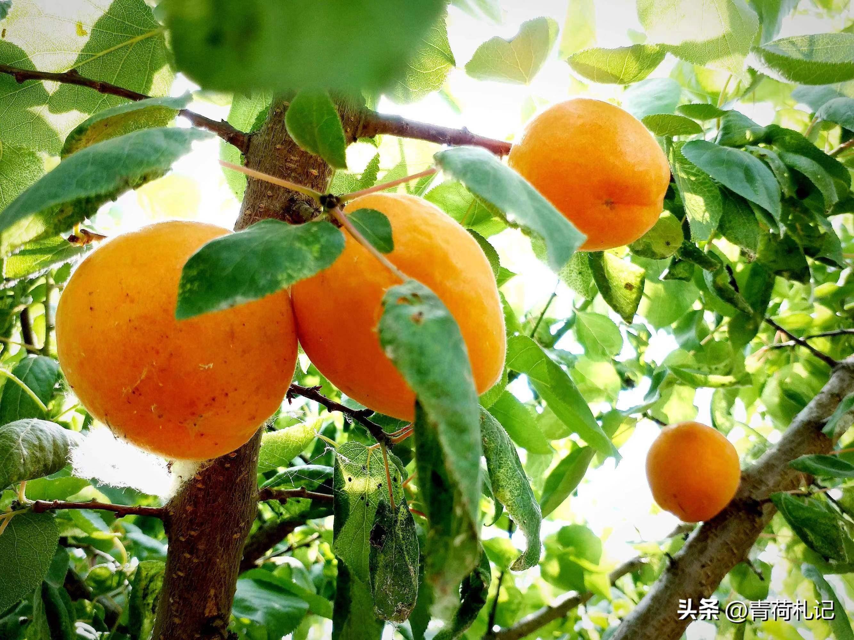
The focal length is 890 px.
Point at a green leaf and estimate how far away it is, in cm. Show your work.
Pixel: (255, 265)
Endpoints: (178, 293), (341, 232)
Apparent size = √((341 − 178)² + (293 − 232)²) = 174 px
Actual size ≈ 3.1 cm
Depth = focal length × actual size ÷ apparent size = 890 × 3.1 ÷ 174 = 15.9 cm
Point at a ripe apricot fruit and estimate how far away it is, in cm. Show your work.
Pixel: (169, 353)
Endpoints: (73, 273), (263, 420)
Apparent size = √((263 − 73)² + (420 − 273)²) = 240 px
Actual size ≈ 5.1 cm
Depth = focal length × actual size ÷ apparent size = 890 × 5.1 ÷ 240 = 18.9 cm
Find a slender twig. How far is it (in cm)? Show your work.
Pixel: (427, 132)
Endpoints: (364, 121), (509, 147)
Apparent size = √((509 − 364)² + (147 − 121)²) = 147 px
Actual size ≈ 4.2 cm
Depth = focal length × actual size ÷ apparent size = 890 × 4.2 ÷ 147 = 25.4 cm
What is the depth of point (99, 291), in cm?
18.9
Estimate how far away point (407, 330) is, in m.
0.139
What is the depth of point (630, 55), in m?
0.281
